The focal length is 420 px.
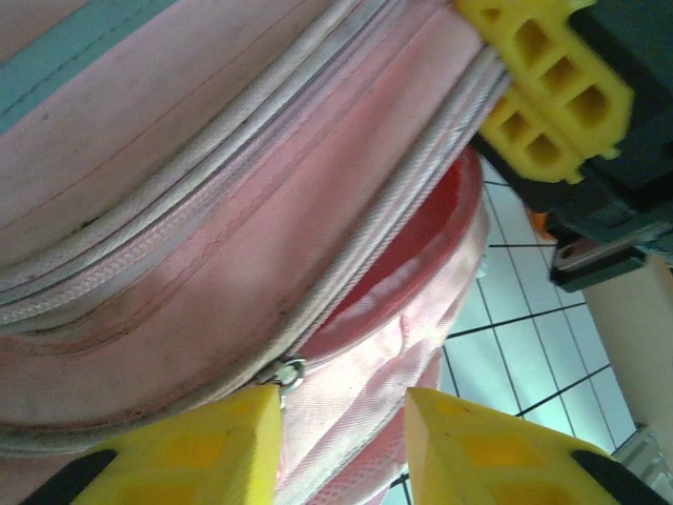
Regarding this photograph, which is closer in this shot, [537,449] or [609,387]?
[537,449]

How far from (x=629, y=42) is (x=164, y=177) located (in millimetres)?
115

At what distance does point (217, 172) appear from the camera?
0.101 m

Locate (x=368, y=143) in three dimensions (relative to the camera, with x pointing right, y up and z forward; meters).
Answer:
(0.009, 0.030, 0.113)

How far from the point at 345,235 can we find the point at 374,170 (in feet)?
0.063

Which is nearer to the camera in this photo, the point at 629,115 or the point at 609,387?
the point at 629,115

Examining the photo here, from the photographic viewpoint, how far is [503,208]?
0.607 meters

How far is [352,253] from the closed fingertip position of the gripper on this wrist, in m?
0.037

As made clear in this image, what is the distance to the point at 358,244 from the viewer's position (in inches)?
4.21

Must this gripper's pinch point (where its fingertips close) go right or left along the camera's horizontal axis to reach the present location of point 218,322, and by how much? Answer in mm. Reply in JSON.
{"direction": "left", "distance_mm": 32}

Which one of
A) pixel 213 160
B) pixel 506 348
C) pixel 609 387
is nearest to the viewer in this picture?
pixel 213 160

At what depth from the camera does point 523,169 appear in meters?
0.135

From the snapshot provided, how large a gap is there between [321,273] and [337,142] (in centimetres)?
3.6

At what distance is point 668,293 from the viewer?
63.5 centimetres

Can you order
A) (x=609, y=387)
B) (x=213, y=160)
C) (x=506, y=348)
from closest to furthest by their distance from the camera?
(x=213, y=160)
(x=506, y=348)
(x=609, y=387)

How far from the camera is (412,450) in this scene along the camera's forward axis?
8.7cm

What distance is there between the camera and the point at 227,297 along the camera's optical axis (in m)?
0.108

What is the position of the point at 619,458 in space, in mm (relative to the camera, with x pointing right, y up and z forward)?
(388, -276, 560)

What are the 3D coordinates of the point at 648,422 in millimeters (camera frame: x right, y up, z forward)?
(498, -266, 654)

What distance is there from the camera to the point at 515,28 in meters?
0.113

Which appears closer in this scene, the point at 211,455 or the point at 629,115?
the point at 211,455

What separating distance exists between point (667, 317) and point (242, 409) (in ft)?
2.536

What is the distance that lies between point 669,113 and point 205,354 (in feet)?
0.424

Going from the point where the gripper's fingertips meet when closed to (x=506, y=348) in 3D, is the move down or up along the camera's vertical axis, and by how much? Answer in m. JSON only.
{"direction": "down", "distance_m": 0.076}

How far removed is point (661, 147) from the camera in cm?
10.7

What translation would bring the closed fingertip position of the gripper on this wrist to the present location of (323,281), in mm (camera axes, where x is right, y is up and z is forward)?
(-4, 27, 13)

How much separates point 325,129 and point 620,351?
76.1 cm
